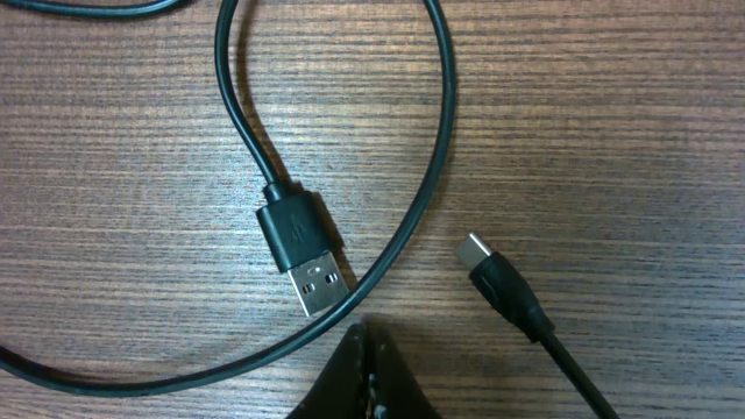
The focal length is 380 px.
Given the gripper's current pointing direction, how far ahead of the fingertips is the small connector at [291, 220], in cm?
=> around 1.3cm
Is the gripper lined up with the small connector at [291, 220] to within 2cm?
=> nope
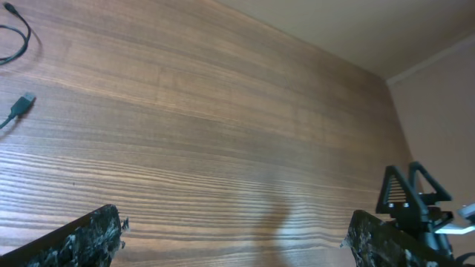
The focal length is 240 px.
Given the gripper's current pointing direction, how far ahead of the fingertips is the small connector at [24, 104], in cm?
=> around 27.5cm
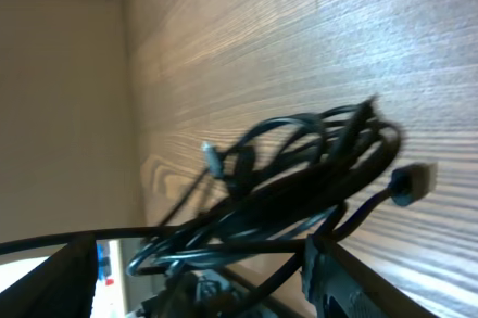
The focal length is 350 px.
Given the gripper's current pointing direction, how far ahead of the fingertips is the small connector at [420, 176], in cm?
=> around 16.4cm
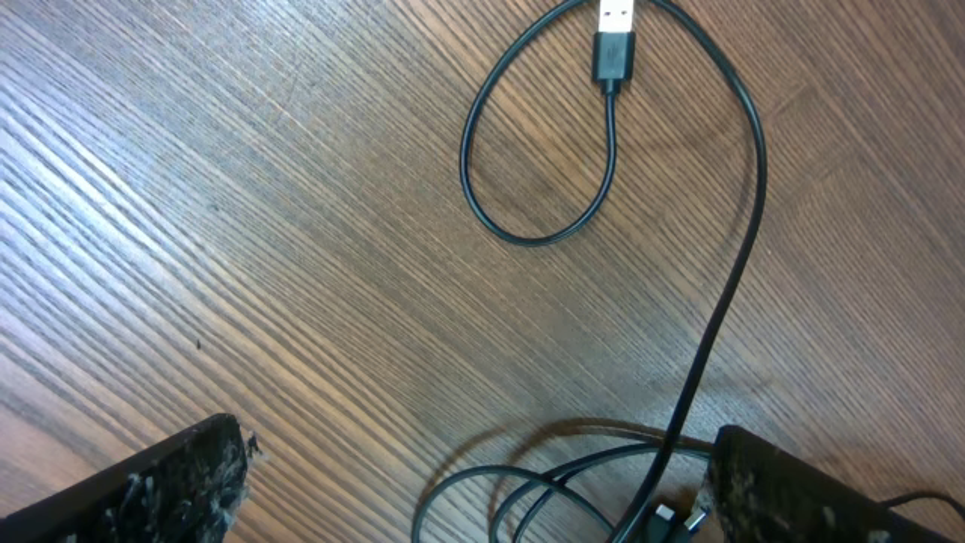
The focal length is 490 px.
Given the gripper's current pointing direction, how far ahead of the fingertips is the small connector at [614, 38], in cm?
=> around 13.2cm
